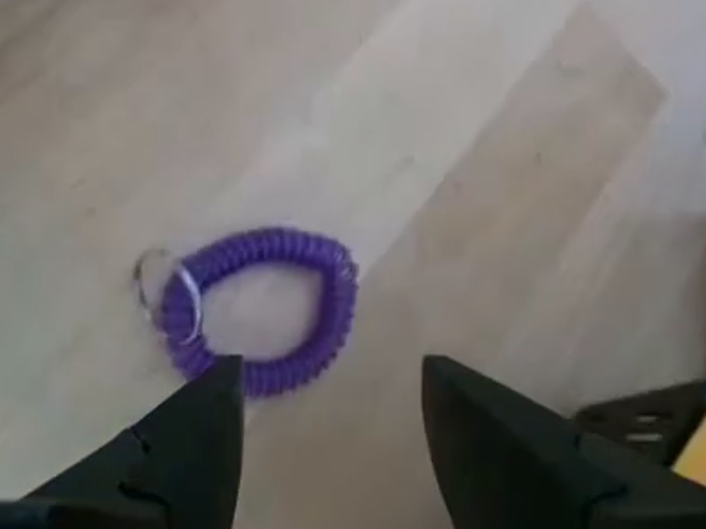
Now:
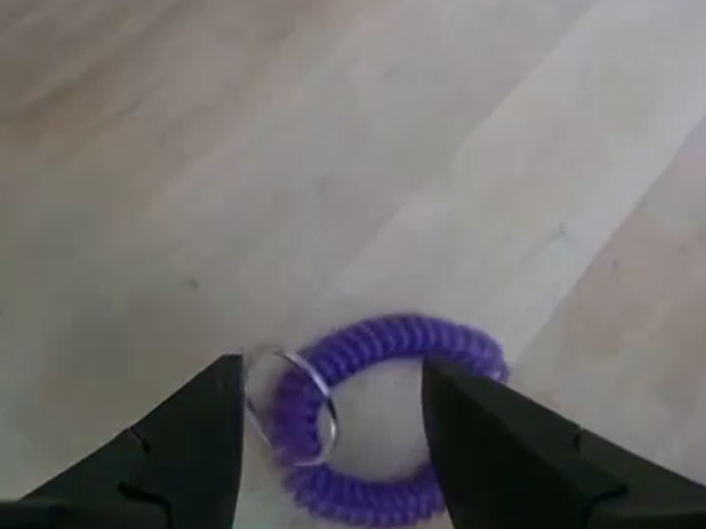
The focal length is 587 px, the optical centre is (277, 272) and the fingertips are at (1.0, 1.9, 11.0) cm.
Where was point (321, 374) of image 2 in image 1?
[199, 276]
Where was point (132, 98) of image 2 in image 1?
[34, 68]
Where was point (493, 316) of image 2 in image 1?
[349, 228]
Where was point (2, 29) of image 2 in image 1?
out of view
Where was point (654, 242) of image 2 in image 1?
[495, 164]
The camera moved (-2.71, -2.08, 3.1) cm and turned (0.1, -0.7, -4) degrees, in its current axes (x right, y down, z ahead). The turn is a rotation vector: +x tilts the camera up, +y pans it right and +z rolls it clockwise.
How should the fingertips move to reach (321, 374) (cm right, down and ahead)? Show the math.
Match in image 1: (199, 276)
Lens distortion: small
Without the rotation = (199, 276) rotated by (-0.1, 0.7, 4) degrees = (206, 272)
Disparity in x = 206 − 321 = -115 px
Pixels from centre = 206 − 277 = -71 px
Depth = (focal length × move right − pixels from centre × move ahead) / disparity = (587 × (-2.71) − (-71) × 3.1) / (-115) = (-1590.77 − (-220.1)) / (-115) = -1370.67 / (-115) = 11.9 cm
Right of the camera = (x − centre x) × depth / focal length = (321 − 277) × 11.9 / 587 = 0.9 cm
Down from the camera = (y − centre y) × depth / focal length = (374 − 272) × 11.9 / 587 = 2.1 cm
Offset = (right, down, depth) − fingertips = (0.9, 2.1, 11.9) − (1.0, 1.9, 11.0) = (-0.1, 0.2, 0.9) cm
Between the fingers? maybe
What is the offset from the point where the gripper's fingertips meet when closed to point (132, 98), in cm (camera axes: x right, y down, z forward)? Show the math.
Match in image 1: (34, 68)
Lens distortion: small
Without the rotation = (34, 68) rotated by (-0.1, 0.7, 4) degrees = (57, 54)
Disparity in x = 57 − 132 = -75 px
Pixels from centre = 57 − 277 = -220 px
Depth = (focal length × move right − pixels from centre × move ahead) / disparity = (587 × (-2.71) − (-220) × 3.1) / (-75) = (-1590.77 − (-682)) / (-75) = -908.77 / (-75) = 12.1 cm
Right of the camera = (x − centre x) × depth / focal length = (132 − 277) × 12.1 / 587 = -3.0 cm
Down from the camera = (y − centre y) × depth / focal length = (98 − 272) × 12.1 / 587 = -3.6 cm
Offset = (right, down, depth) − fingertips = (-3.0, -3.6, 12.1) − (1.0, 1.9, 11.0) = (-4.0, -5.5, 1.1) cm
Between the fingers? no
